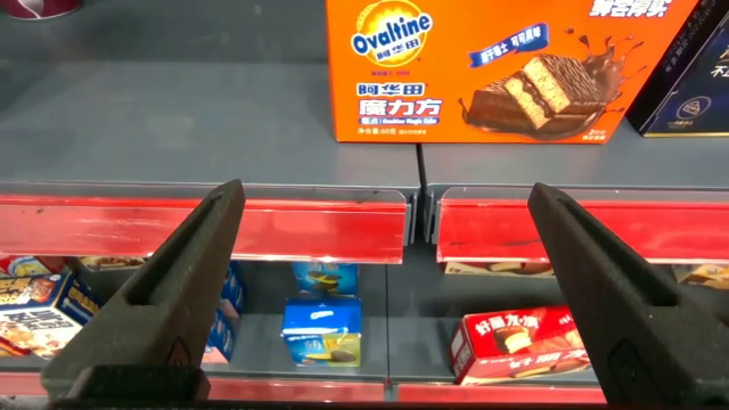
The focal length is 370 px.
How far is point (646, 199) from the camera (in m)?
0.208
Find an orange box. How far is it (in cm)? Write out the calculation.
Location: (490, 68)
Edges: (329, 71), (652, 71)
Apparent size = 652 - 329 = 323 px
Actual size: about 17.1 cm
Distance from the camera = focal length * actual size / apparent size = 370 * 17.1 / 323 = 19.6 cm
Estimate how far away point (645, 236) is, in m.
0.216
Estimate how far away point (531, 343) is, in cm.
45.2
